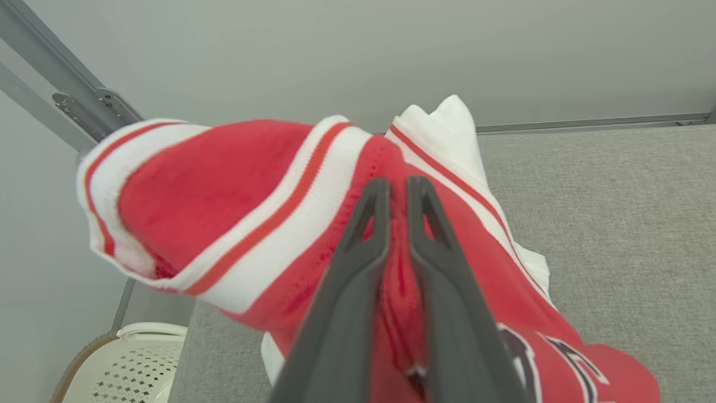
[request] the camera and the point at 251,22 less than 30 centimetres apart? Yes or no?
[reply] no
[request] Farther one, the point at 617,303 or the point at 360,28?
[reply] the point at 360,28
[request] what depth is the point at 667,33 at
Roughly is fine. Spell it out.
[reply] forty-seven centimetres
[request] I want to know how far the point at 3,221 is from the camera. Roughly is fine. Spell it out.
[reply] forty-eight centimetres
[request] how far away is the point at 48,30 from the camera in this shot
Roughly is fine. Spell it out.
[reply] fifty-six centimetres
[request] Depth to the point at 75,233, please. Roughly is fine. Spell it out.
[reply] fifty-seven centimetres
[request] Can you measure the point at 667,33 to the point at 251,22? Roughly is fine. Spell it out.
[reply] fifty-three centimetres
